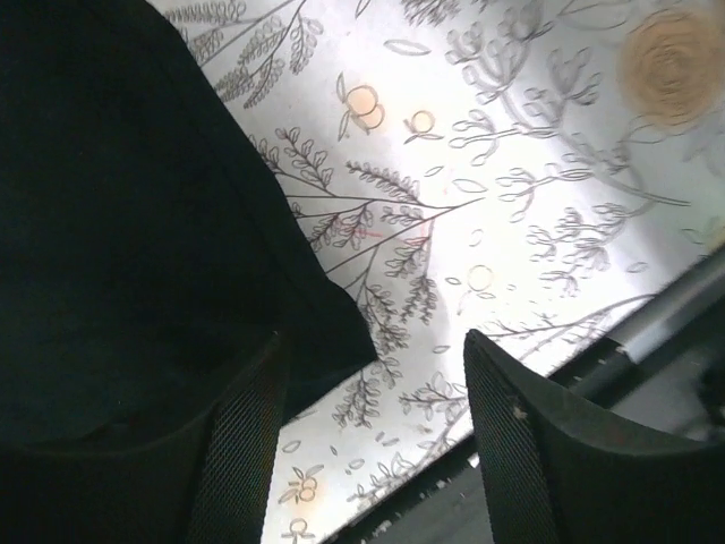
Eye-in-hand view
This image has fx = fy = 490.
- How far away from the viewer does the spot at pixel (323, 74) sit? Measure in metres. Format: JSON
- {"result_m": 0.151}
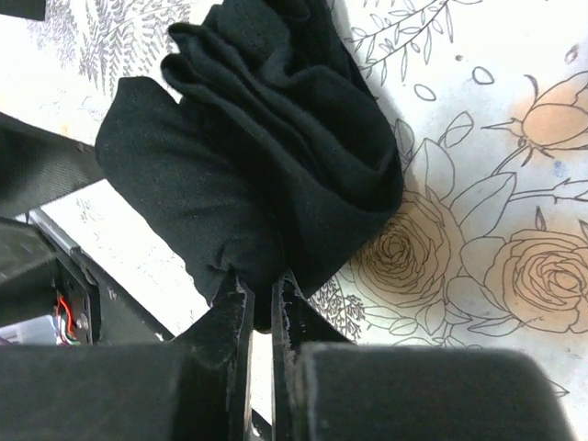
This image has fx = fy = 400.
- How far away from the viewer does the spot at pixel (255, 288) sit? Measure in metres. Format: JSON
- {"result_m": 0.118}
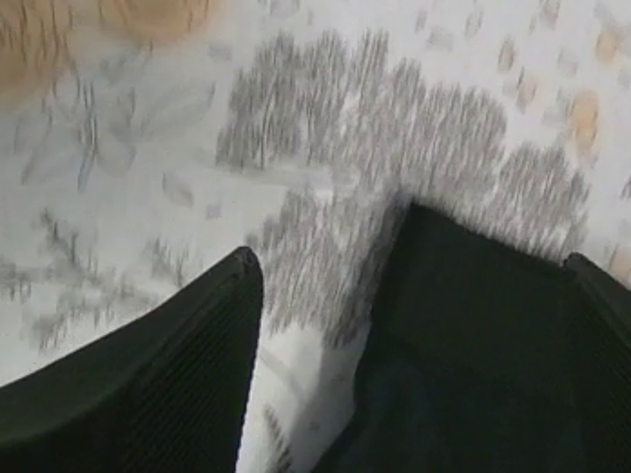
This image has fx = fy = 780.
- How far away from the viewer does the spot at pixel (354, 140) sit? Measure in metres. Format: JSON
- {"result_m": 0.222}
